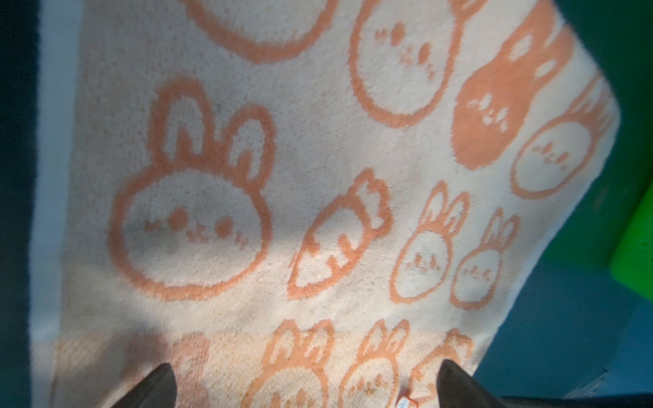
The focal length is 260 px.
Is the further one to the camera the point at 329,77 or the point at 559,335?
the point at 559,335

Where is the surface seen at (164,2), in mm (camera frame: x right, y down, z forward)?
(-41, -47, 63)

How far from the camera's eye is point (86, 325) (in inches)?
3.10

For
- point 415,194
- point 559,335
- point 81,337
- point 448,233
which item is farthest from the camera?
point 559,335

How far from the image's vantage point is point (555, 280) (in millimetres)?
252

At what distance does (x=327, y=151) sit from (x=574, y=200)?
0.198 metres

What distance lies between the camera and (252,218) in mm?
93

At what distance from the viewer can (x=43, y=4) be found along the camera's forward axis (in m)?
0.054

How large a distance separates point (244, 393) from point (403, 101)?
13.8 cm

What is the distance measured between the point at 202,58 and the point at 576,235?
0.301m

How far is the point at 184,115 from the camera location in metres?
0.073

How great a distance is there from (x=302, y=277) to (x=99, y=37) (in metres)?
0.097

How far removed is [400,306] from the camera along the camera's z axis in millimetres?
151

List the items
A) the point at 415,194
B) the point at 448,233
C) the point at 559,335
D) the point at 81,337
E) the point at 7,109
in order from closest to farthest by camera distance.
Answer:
the point at 7,109
the point at 81,337
the point at 415,194
the point at 448,233
the point at 559,335

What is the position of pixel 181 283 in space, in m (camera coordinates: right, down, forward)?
(-0.052, 0.027, 0.089)

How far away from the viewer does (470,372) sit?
0.733 ft

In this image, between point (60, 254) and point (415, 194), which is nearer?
point (60, 254)

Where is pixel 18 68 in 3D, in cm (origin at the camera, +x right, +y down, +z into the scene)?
(-7.2, -3.0, 5.6)

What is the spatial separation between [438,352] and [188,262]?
179 millimetres

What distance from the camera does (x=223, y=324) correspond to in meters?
0.102

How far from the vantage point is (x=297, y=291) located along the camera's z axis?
113mm

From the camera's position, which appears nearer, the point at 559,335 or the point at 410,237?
the point at 410,237

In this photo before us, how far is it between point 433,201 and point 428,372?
0.131 m
